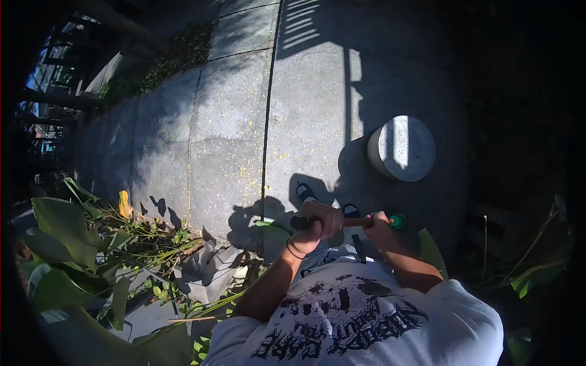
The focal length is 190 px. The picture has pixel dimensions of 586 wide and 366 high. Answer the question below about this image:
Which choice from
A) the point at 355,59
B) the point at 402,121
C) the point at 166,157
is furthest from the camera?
the point at 166,157

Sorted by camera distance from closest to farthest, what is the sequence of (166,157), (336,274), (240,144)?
(336,274) < (240,144) < (166,157)

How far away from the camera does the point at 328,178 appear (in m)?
1.426

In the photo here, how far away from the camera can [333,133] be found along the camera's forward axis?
4.562 feet

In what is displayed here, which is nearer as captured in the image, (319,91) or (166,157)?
(319,91)

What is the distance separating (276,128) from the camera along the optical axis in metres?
1.466

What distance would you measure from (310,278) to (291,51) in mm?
1718

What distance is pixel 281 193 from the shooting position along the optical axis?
1.497 meters

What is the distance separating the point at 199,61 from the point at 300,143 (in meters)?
1.671

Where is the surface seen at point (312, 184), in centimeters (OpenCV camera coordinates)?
(14.8, -2.0, 145.5)

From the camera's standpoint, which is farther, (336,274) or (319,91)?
(319,91)

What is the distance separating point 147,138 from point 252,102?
5.366ft

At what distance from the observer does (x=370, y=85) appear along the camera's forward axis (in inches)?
50.65

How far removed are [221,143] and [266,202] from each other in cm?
78.4

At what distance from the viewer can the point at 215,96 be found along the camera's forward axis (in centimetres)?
172.2

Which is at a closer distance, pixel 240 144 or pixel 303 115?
pixel 303 115

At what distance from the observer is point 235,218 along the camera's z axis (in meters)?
1.842

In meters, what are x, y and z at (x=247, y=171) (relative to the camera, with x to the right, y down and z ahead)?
(-0.431, -0.144, 1.712)

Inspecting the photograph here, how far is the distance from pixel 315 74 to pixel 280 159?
0.788m

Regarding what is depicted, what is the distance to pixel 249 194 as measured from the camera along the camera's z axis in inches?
68.95

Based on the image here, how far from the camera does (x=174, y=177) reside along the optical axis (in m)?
1.923

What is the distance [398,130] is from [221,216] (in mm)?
1772

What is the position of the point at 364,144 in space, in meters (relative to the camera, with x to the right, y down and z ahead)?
(0.546, -0.328, 1.352)
